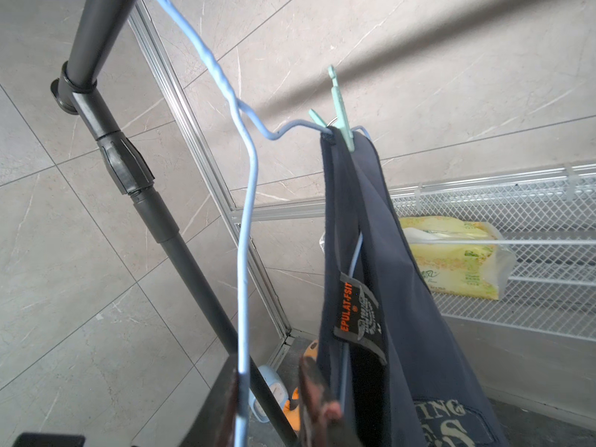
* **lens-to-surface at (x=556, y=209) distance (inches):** 13.5
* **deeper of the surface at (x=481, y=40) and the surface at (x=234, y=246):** surface at (x=234, y=246)
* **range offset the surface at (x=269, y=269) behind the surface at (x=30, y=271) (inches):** 15.2
